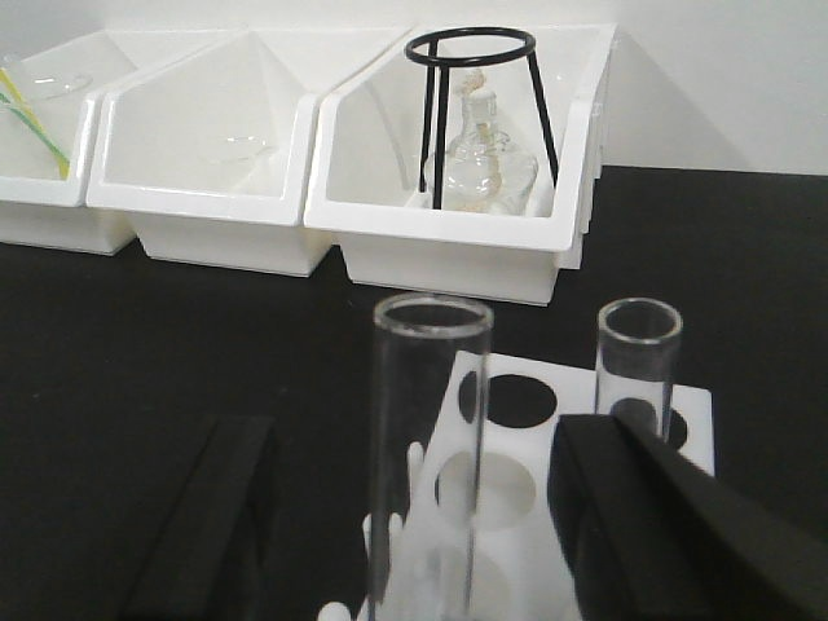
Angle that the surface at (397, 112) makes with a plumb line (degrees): 3°
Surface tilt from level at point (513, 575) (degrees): 1°
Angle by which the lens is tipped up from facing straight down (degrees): 54°
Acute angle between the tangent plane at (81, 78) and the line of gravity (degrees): 59°
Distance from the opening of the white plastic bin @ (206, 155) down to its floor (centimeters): 9.6 cm
